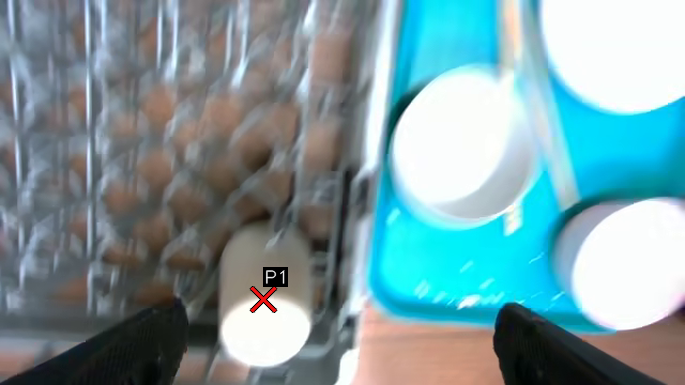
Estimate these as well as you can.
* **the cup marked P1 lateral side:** left
